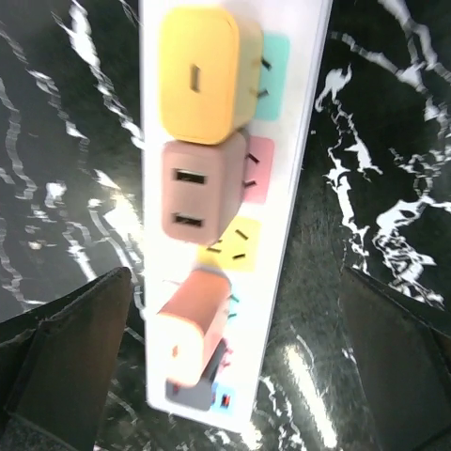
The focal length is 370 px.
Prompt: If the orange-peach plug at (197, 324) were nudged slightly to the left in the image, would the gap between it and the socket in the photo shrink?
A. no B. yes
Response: A.

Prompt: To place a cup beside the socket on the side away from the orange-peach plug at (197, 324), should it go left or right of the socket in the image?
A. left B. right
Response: B.

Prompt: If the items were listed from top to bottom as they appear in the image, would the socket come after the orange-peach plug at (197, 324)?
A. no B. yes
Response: A.

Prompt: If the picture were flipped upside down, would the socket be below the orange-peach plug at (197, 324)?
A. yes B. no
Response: A.

